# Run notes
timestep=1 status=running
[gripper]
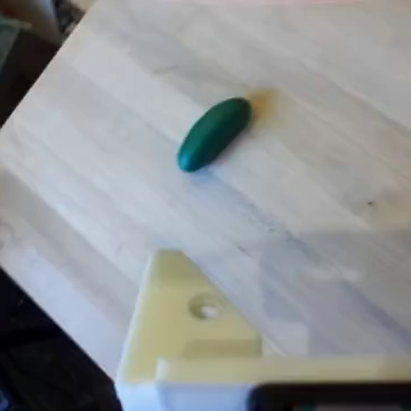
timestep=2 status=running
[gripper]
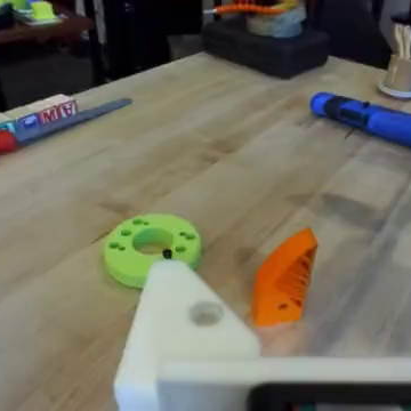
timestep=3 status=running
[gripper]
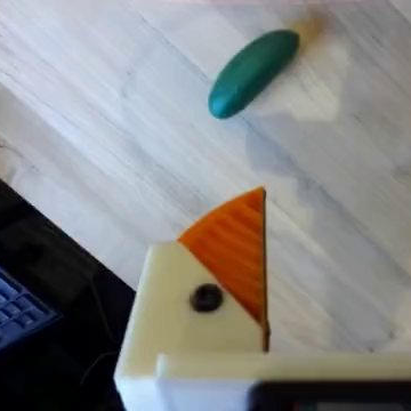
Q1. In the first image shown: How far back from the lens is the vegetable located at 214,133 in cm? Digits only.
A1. 40.4

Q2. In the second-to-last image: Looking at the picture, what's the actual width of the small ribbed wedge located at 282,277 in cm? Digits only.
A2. 4.3

